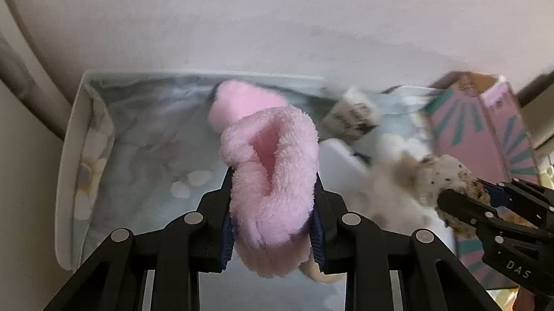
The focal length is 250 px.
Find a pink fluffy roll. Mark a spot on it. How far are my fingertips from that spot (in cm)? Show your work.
Where the fingertips would meet: at (270, 184), depth ≈ 13.1 cm
Pink fluffy roll: at (268, 148), depth ≈ 11.6 cm
Forward = object depth - fingertip depth = 11.6 - 13.1 = -1.5 cm
Right of the fingertips ≈ -0.1 cm
Down from the fingertips ≈ -2.1 cm
Distance = sqrt(forward^2 + right^2 + down^2) = sqrt((-1.5)^2 + (-0.1)^2 + (-2.1)^2) = 2.6 cm
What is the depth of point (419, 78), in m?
0.30
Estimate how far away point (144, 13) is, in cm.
18.0
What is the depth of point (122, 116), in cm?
24.2
